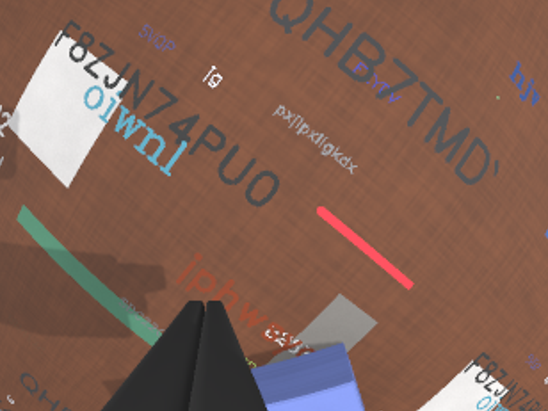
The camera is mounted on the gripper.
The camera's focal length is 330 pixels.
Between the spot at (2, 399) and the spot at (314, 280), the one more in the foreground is the spot at (314, 280).
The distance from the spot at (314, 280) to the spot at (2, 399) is 8.8 in.
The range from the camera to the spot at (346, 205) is 4.5 in.
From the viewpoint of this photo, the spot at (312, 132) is 4.4 in away.
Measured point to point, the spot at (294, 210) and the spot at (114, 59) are 3.5 in apart.
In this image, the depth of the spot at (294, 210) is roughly 4.6 in.
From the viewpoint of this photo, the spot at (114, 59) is 4.2 in away.
